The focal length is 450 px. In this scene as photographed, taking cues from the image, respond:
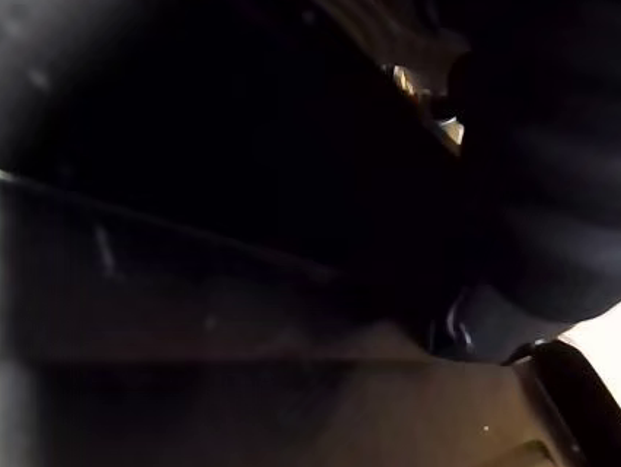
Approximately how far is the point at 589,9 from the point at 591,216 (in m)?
0.033

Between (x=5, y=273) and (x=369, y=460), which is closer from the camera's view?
(x=5, y=273)

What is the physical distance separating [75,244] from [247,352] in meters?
0.026

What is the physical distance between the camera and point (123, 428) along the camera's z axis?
0.175ft

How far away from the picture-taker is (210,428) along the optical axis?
60 millimetres

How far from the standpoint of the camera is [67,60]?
2.46 inches

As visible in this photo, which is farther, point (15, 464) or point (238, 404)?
point (238, 404)

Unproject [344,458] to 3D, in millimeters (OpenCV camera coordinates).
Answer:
(6, 38, 73)

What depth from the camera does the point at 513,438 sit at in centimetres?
11.2

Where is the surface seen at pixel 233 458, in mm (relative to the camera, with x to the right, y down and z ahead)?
(-10, 30, 60)

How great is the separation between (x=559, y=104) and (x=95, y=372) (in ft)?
0.250

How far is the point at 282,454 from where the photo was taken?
6.6 cm

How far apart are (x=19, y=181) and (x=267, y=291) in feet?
0.118

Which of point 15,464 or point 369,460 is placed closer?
point 15,464

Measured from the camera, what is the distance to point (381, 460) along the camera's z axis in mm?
78

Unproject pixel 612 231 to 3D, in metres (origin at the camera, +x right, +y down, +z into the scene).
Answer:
(0.055, -0.001, 0.077)

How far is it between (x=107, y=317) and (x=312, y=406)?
0.034m

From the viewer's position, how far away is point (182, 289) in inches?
2.66

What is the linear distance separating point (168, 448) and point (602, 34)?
80mm

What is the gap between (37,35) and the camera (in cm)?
6.1

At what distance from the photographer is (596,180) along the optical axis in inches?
2.85
